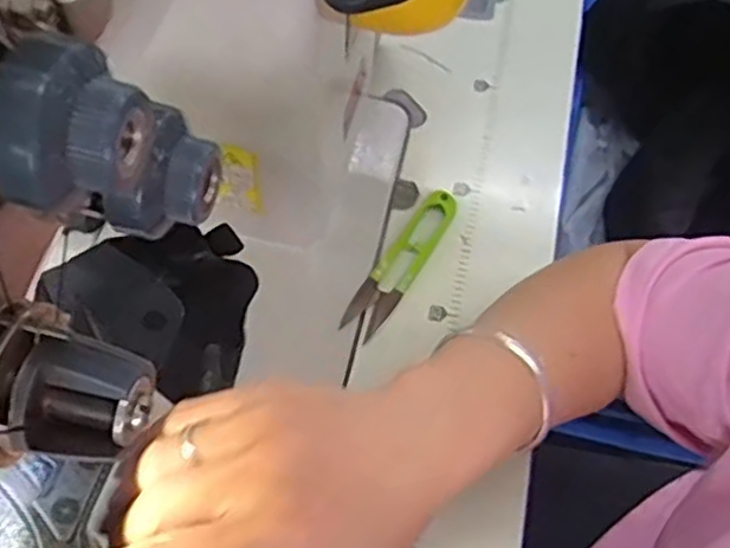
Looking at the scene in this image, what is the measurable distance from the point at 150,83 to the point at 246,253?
0.452ft

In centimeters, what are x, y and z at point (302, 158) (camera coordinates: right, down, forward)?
(-3.5, -6.6, 44.8)

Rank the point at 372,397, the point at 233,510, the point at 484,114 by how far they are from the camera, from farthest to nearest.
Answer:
the point at 484,114, the point at 372,397, the point at 233,510

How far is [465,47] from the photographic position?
0.612m

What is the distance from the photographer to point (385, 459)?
27.9 cm

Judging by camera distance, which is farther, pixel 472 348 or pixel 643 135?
pixel 643 135

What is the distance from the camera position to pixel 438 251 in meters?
0.521

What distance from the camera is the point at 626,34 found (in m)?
0.708

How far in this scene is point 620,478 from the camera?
0.565 metres

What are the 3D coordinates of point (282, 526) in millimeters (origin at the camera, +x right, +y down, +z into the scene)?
(-26, 79, 248)

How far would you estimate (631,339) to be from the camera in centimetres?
37.7

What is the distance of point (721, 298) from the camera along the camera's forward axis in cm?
34.2

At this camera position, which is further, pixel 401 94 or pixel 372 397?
pixel 401 94

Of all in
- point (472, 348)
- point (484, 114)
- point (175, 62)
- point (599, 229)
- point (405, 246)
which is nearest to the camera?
point (472, 348)

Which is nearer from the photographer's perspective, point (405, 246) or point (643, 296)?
point (643, 296)

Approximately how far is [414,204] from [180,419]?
28.8cm

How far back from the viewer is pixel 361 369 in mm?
483

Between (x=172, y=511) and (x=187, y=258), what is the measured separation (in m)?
0.141

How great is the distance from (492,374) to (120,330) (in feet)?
0.500

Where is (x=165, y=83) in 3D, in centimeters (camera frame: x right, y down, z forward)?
(-10.1, -9.6, 40.3)

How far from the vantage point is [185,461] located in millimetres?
277

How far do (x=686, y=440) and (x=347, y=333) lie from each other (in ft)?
0.674

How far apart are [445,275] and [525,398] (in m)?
0.182
